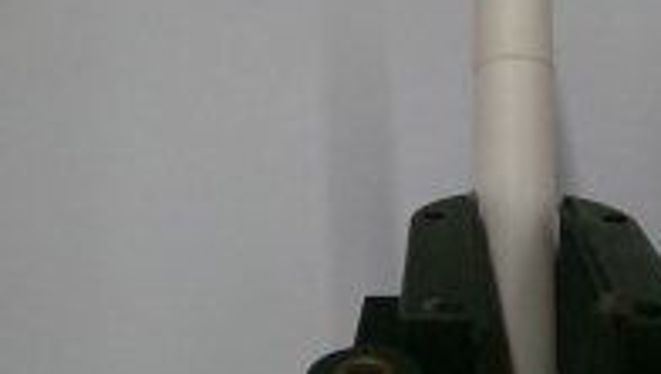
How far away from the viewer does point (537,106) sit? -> Estimated at 9.0 centimeters.
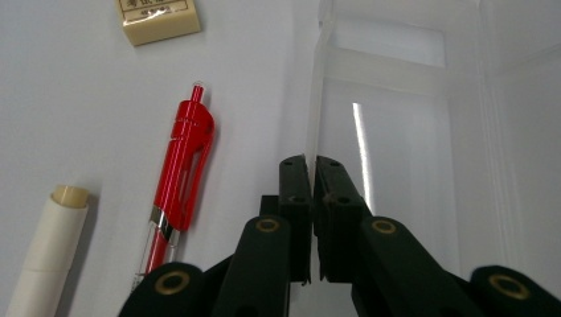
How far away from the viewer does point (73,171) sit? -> Estimated at 11.3 centimeters.
